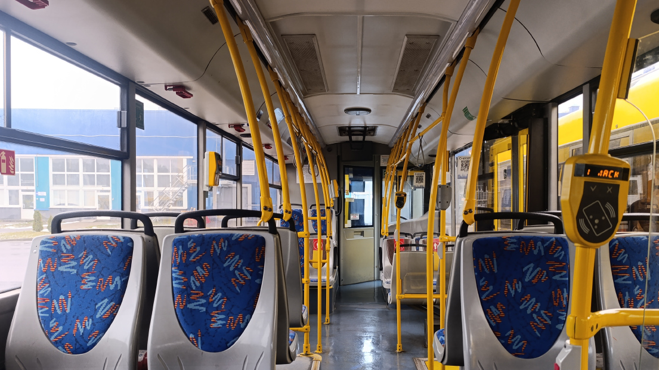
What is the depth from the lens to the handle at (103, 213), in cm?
184.0
